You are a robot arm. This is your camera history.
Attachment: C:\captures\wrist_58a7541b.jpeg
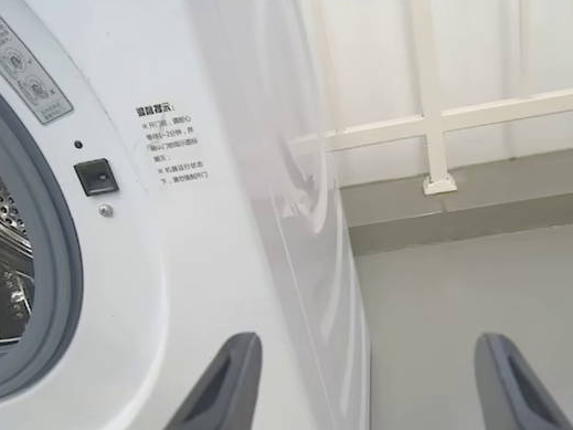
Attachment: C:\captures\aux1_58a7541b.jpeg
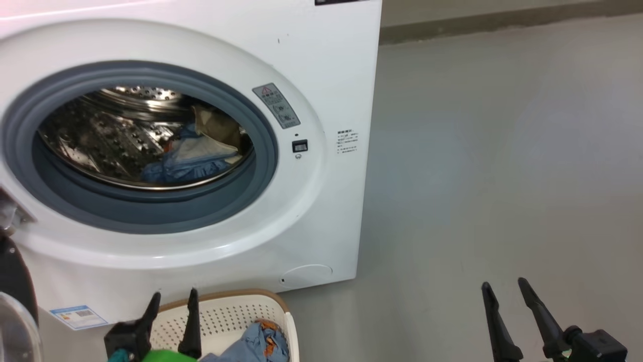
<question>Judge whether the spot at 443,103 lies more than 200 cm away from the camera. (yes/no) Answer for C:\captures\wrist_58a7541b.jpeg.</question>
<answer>No.</answer>
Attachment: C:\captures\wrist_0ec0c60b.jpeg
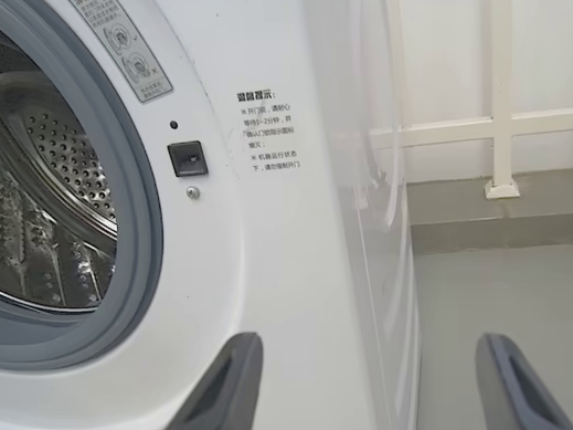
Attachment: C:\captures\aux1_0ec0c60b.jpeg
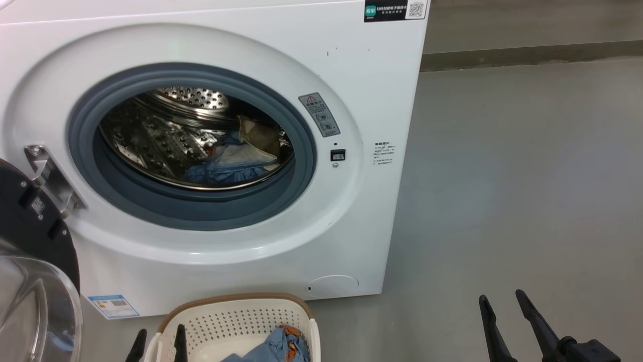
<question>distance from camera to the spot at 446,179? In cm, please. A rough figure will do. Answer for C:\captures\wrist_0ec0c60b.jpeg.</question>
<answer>117 cm.</answer>
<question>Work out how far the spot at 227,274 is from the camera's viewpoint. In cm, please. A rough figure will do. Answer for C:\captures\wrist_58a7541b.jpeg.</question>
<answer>36 cm.</answer>
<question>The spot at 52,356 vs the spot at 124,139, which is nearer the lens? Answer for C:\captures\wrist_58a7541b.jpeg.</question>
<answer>The spot at 124,139.</answer>
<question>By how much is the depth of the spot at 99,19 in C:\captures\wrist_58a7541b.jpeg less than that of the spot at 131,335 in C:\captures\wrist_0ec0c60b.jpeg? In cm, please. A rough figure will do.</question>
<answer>14 cm.</answer>
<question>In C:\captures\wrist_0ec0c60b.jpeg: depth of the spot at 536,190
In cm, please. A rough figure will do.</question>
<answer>109 cm.</answer>
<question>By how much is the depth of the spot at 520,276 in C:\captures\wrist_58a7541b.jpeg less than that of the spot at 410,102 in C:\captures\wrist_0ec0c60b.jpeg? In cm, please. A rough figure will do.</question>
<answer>16 cm.</answer>
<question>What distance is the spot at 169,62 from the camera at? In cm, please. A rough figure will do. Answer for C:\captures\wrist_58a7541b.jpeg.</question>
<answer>31 cm.</answer>
